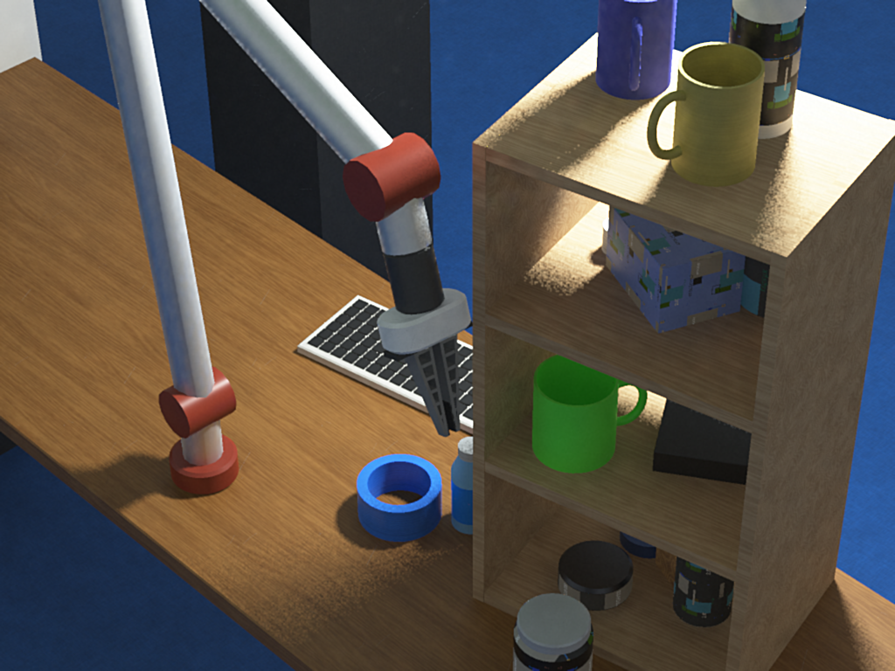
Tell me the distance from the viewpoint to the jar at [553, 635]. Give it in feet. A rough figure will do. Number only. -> 7
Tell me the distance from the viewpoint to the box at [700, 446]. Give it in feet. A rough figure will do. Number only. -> 8
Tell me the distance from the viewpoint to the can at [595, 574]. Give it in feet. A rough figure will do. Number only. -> 8
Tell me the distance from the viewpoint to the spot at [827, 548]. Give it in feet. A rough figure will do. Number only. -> 8
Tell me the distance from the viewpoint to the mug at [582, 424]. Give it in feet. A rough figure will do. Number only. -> 7
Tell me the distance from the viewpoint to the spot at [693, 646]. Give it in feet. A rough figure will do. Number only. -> 8
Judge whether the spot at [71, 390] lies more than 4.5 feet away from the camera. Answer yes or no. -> yes
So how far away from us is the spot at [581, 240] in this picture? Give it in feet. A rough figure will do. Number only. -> 8
